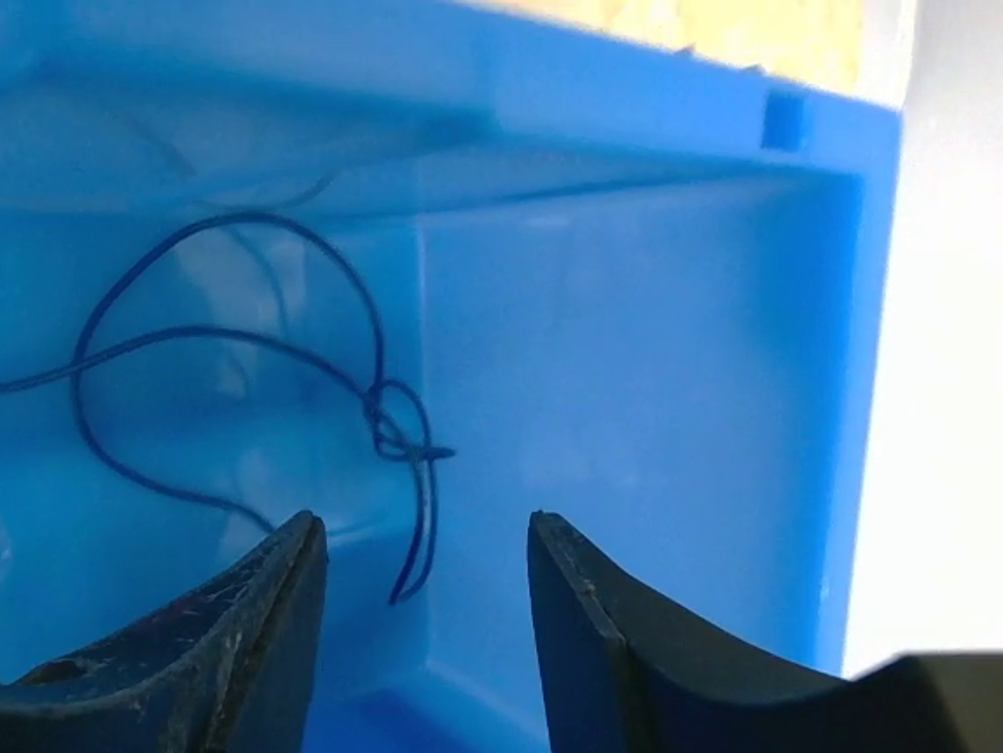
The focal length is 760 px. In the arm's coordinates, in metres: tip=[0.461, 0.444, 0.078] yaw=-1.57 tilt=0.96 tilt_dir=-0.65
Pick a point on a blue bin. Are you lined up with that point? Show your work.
Blue bin: pixel (600, 205)
Where the gripper would land, going straight down: (298, 481)
Gap right in the image ≈ 0.028 m
Gap up in the image ≈ 0.062 m
Image right, in the arm's axes = (cos(yaw), sin(yaw)) = (cos(-1.57), sin(-1.57)) = (0.001, -1.000)
Image up, in the arm's axes = (-sin(yaw), cos(yaw)) = (1.000, 0.001)
Move = gap right × image right + gap up × image up = 0.028 × (0.001, -1.000) + 0.062 × (1.000, 0.001) = (0.062, -0.028) m
Goal = tip + move = (0.461, 0.444) + (0.062, -0.028) = (0.523, 0.416) m
Length of the move = √(0.062² + (-0.028)²) = 0.068 m
Lined up (within 0.02 m)? 0.068 ≥ 0.02, so no
